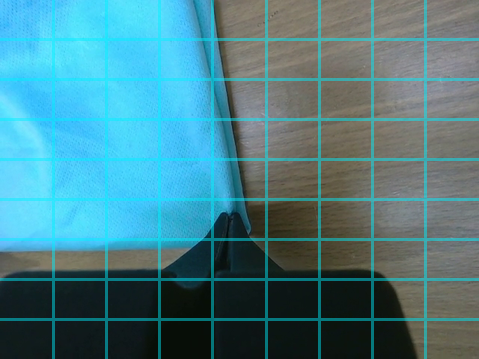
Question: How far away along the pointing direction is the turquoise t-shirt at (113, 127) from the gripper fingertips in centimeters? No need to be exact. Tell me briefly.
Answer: Approx. 4 centimetres.

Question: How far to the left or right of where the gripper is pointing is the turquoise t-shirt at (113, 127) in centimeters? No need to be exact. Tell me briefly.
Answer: About 6 centimetres to the left.

